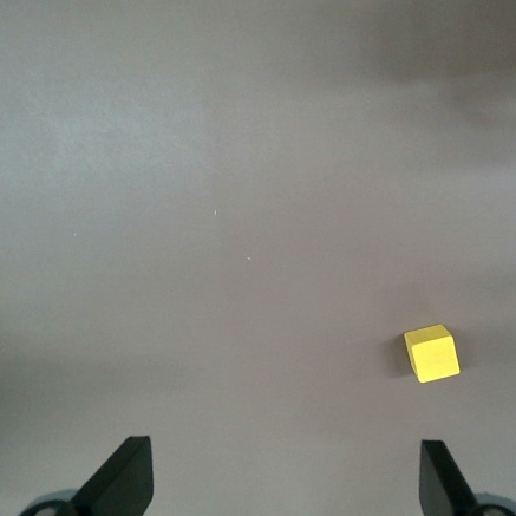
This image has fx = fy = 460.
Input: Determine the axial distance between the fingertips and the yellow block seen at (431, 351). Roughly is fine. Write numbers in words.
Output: thirty-six centimetres
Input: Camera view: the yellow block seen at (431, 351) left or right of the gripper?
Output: right
